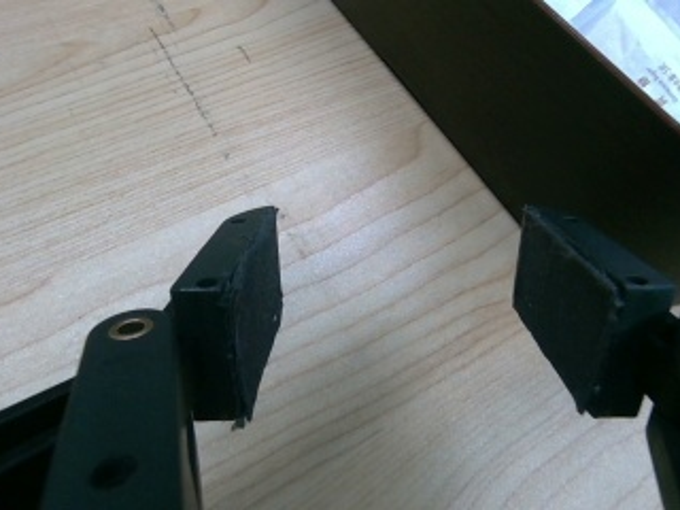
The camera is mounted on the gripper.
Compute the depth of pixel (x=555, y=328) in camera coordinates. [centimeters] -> Roughly 9cm.
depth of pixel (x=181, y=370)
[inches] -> Roughly 3in.
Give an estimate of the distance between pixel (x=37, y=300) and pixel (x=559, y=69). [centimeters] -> Roughly 16cm.
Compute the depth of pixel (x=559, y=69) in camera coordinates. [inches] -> Roughly 5in.
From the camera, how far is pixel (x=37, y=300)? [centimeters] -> Roughly 14cm.
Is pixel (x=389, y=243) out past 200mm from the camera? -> Nope.
